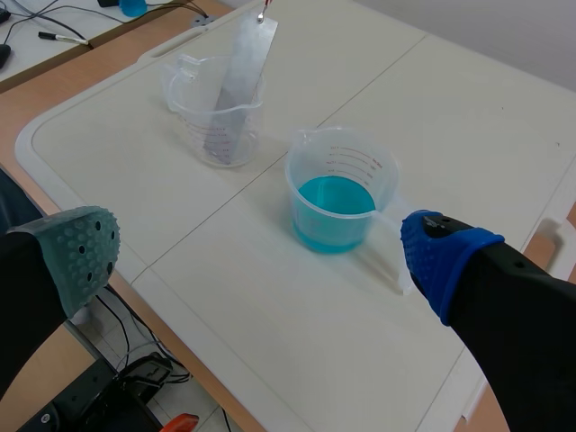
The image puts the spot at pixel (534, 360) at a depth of 7 cm.
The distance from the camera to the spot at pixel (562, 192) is 38 cm.
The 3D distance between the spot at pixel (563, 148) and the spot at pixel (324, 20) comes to 39 cm.
